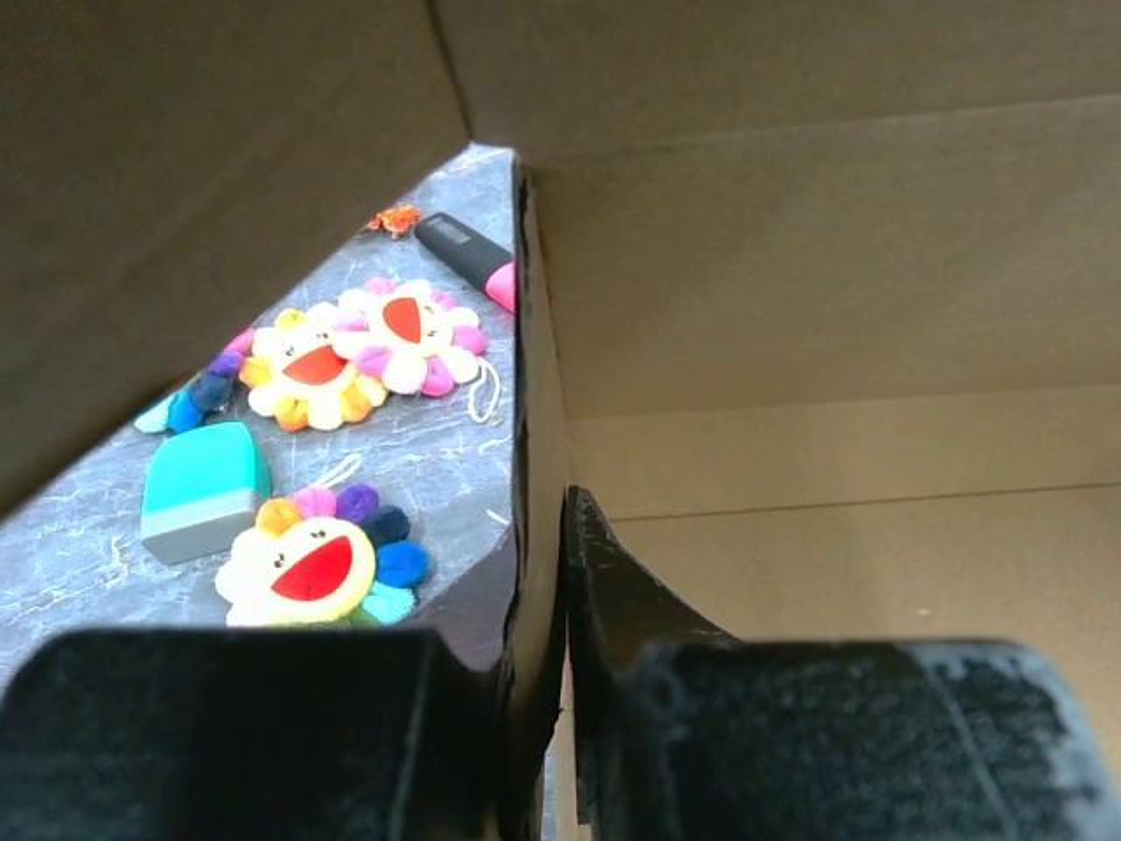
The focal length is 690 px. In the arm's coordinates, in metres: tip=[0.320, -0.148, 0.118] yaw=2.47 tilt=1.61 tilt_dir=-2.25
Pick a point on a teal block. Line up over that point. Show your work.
Teal block: pixel (202, 491)
Where the gripper would land: (573, 682)
Gap right in the image ≈ -0.142 m
Gap up in the image ≈ 0.071 m
Image right, in the arm's axes = (cos(yaw), sin(yaw)) = (cos(2.47), sin(2.47)) = (-0.783, 0.622)
Image up, in the arm's axes = (-sin(yaw), cos(yaw)) = (-0.622, -0.783)
Move = gap right × image right + gap up × image up = -0.142 × (-0.783, 0.622) + 0.071 × (-0.622, -0.783) = (0.067, -0.144) m
Goal = tip + move = (0.320, -0.148) + (0.067, -0.144) = (0.387, -0.292) m
Distance to move = √(0.067² + (-0.144)²) = 0.159 m
Lined up already (within 0.02 m)? 0.159 ≥ 0.02, so no
